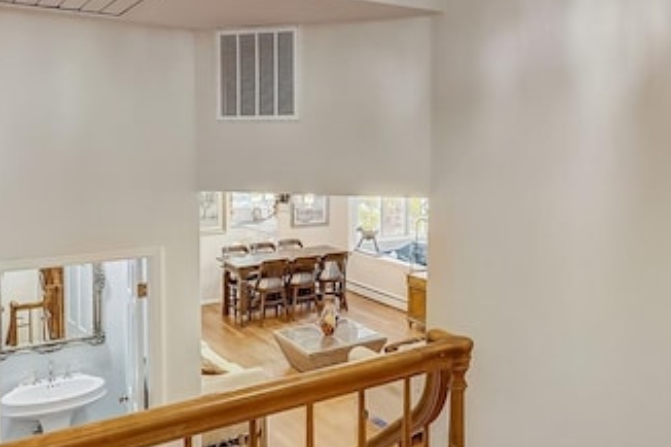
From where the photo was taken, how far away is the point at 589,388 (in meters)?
2.48

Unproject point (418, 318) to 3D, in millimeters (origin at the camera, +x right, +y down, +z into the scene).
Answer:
(1080, 1169, 7968)

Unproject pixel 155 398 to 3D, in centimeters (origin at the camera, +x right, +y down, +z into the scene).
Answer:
(-104, 103, 418)

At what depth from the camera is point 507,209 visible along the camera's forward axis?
286 cm

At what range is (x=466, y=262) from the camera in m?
3.19

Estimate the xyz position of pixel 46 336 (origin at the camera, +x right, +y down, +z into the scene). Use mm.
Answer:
(-2484, 967, 6261)

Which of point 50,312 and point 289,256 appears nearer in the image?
point 50,312

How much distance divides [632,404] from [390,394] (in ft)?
11.3

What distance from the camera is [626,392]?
2.31 meters

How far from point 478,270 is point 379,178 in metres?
0.78

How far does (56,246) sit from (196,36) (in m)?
1.42

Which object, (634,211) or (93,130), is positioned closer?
(634,211)

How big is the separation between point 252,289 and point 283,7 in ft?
20.0

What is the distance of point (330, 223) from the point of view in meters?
10.2

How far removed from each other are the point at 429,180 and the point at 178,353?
1.93 metres

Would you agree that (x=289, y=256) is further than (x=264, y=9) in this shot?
Yes

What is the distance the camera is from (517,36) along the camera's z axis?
2680mm

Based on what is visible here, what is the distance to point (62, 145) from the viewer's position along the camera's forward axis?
3662 mm

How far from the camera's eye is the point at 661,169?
6.91 ft

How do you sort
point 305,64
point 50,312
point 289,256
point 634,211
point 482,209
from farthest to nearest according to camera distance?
point 289,256 > point 50,312 > point 305,64 > point 482,209 > point 634,211

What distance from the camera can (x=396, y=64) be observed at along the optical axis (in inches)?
133

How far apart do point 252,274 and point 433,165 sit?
5695 mm

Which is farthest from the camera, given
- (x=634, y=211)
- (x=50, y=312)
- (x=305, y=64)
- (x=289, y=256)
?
(x=289, y=256)
